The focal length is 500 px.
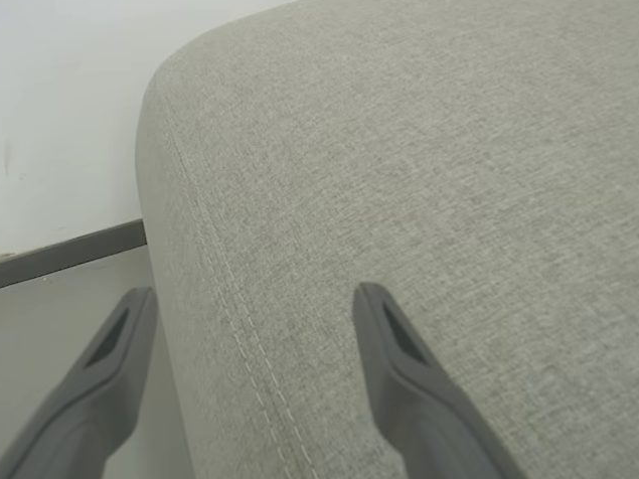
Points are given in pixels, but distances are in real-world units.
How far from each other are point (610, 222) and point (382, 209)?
67 mm

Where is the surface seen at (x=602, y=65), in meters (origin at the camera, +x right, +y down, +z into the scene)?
(0.113, -0.068, 0.235)

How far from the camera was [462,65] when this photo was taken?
0.817 ft

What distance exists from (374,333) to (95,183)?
672mm

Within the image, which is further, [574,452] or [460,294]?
[460,294]

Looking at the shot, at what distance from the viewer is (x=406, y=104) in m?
0.231

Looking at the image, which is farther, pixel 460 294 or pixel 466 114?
pixel 466 114

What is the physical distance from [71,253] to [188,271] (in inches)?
22.54

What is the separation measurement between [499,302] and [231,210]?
0.383 feet

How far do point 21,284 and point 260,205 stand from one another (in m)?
0.654

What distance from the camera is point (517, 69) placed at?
23.9 cm

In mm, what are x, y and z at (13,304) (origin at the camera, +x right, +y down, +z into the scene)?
(-448, 89, 668)

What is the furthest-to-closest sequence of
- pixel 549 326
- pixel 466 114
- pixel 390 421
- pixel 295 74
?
pixel 295 74, pixel 466 114, pixel 549 326, pixel 390 421

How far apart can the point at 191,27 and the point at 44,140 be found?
9.10 inches

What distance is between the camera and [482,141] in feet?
0.664

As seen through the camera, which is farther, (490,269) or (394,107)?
(394,107)

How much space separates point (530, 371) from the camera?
135 millimetres

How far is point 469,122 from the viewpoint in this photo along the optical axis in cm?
21.4

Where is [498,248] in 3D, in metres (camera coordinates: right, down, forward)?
(0.054, 0.003, 0.164)

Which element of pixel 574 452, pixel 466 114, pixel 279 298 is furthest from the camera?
pixel 466 114

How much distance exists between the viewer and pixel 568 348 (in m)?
0.137

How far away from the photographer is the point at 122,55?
60.9 centimetres

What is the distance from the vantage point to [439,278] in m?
0.161
